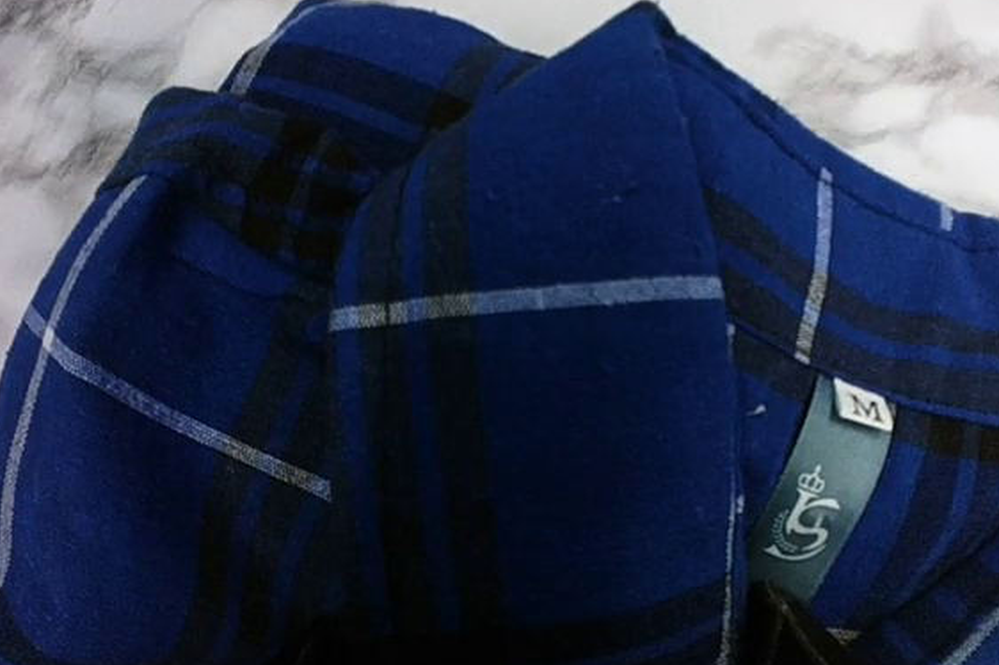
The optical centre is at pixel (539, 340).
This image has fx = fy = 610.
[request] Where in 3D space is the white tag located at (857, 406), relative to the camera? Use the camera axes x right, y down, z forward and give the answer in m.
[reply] (0.051, 0.011, 0.089)
